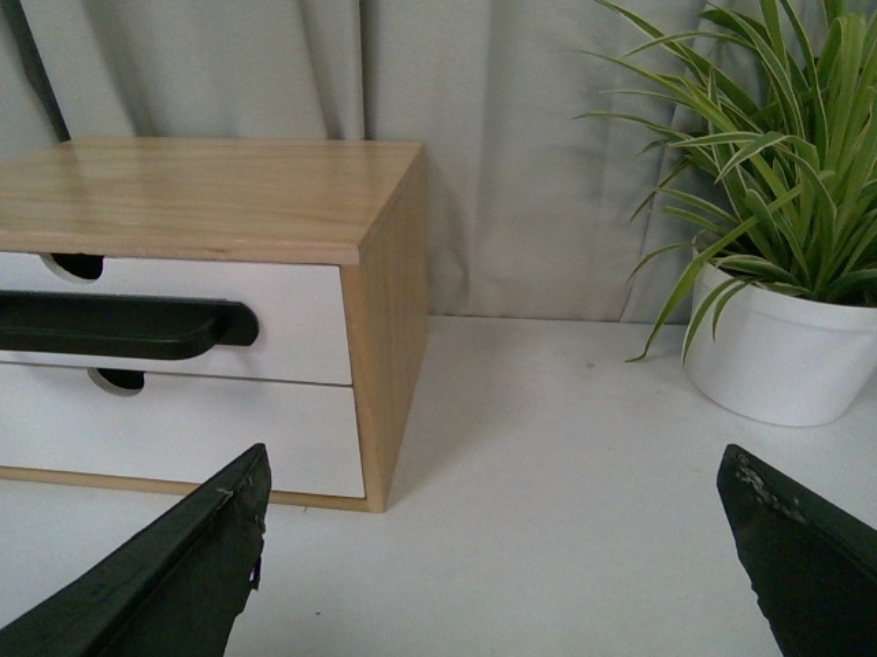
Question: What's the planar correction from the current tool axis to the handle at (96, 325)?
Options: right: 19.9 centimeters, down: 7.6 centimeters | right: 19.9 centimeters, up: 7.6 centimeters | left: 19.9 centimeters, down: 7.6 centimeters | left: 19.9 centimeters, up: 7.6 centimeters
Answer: left: 19.9 centimeters, down: 7.6 centimeters

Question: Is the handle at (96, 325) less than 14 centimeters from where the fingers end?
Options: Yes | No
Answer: No

